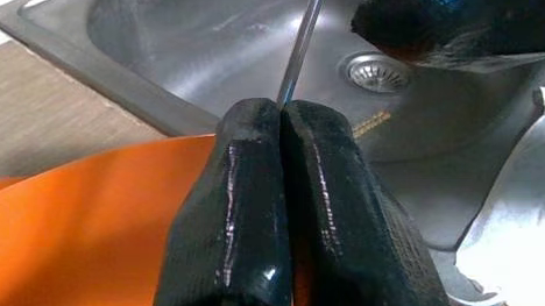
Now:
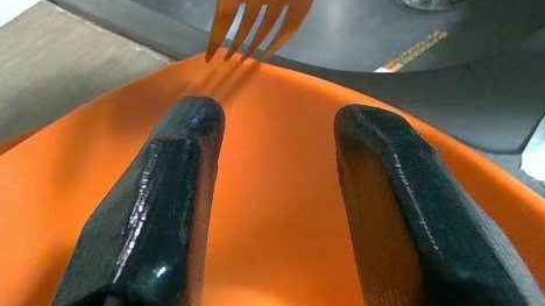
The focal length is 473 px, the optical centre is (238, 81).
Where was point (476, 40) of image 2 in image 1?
[415, 125]
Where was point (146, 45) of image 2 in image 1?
[115, 102]
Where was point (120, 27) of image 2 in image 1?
[91, 79]
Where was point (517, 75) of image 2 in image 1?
[455, 176]
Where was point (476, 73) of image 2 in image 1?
[421, 170]
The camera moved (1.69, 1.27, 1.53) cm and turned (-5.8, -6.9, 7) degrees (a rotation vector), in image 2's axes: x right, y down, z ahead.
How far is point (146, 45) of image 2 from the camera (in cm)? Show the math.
In image 1: (115, 102)
Lens distortion: small
Corrected for the turn = (115, 102) rotated by (5.8, 6.9, -7) degrees = (175, 65)
Disparity in x = 175 - 146 = 29 px
Pixels from centre = 175 - 238 = -63 px
Depth = (focal length * move right - pixels from centre * move ahead) / disparity = (473 * 1.69 - (-63) * 1.53) / 29 = (799.37 - (-96.39)) / 29 = 895.76 / 29 = 30.9 cm
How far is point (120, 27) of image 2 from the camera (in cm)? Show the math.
In image 1: (91, 79)
Lens distortion: small
Corrected for the turn = (91, 79) rotated by (5.8, 6.9, -7) degrees = (149, 46)
Disparity in x = 149 - 120 = 29 px
Pixels from centre = 149 - 238 = -89 px
Depth = (focal length * move right - pixels from centre * move ahead) / disparity = (473 * 1.69 - (-89) * 1.53) / 29 = (799.37 - (-136.17)) / 29 = 935.54 / 29 = 32.3 cm
